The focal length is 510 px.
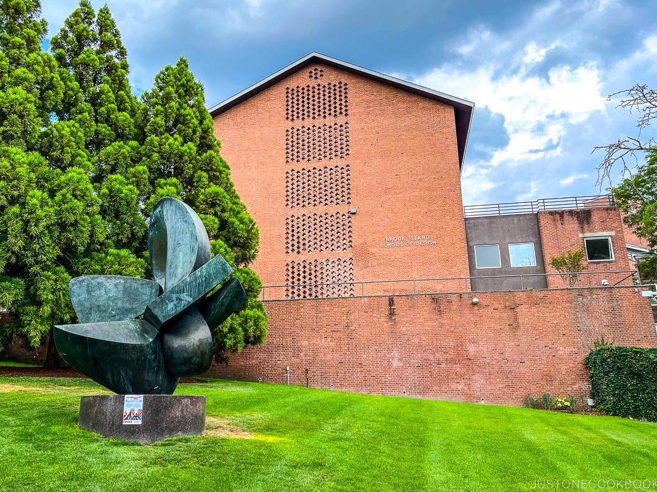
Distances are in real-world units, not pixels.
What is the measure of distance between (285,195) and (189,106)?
7.45 meters

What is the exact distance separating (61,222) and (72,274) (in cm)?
121

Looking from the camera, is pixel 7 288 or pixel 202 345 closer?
pixel 202 345

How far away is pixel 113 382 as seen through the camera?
21.7 feet

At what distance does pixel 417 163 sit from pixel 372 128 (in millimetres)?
2573

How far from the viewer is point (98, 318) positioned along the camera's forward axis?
699 cm

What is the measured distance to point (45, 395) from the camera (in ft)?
29.5

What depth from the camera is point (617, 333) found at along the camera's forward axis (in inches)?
590

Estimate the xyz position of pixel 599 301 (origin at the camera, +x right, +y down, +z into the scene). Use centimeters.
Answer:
(810, 167, 1531)

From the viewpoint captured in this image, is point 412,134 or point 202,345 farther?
point 412,134

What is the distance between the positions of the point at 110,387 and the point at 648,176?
1609cm

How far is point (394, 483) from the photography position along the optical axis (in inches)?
225

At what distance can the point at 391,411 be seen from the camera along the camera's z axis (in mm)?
10749

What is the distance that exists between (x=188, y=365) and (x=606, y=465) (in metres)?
6.01

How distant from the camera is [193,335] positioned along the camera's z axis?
6.90 meters

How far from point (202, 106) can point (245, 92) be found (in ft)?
29.0

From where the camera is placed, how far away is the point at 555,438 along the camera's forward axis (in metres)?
8.86

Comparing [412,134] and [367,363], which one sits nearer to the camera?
[367,363]

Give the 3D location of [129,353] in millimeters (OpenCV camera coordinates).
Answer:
(-2558, 1381, 6521)

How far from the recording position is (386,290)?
1981 cm

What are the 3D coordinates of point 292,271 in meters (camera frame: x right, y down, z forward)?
(-1.47, 1.05, 20.91)

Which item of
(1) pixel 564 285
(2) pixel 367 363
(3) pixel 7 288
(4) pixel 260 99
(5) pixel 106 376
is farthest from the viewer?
(4) pixel 260 99

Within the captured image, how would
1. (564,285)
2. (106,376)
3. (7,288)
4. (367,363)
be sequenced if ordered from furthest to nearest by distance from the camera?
(564,285), (367,363), (7,288), (106,376)
